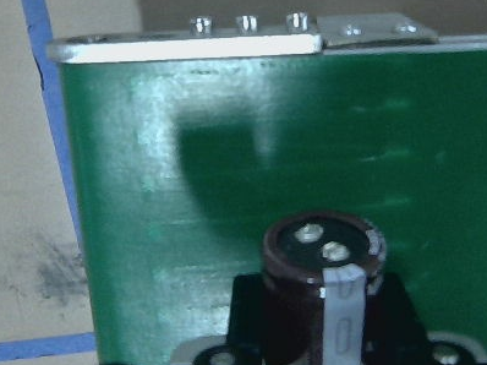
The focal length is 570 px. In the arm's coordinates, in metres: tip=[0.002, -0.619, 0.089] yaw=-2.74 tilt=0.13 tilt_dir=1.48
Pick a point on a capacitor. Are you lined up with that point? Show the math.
Capacitor: at (323, 256)
Where the gripper would land: (315, 309)
Error right in the image ≈ 0.002 m
Error up in the image ≈ 0.024 m
Image right, in the arm's axes = (cos(yaw), sin(yaw)) = (cos(-2.74), sin(-2.74)) = (-0.920, -0.391)
Image up, in the arm's axes = (-sin(yaw), cos(yaw)) = (0.391, -0.920)
Move = error right × image right + error up × image up = 0.002 × (-0.920, -0.391) + 0.024 × (0.391, -0.920) = (0.008, -0.023) m
Target = tip + move = (0.002, -0.619) + (0.008, -0.023) = (0.010, -0.642) m
Distance to move = √(0.008² + (-0.023)²) = 0.024 m
Lined up (within 0.02 m)? 0.024 ≥ 0.02, so no
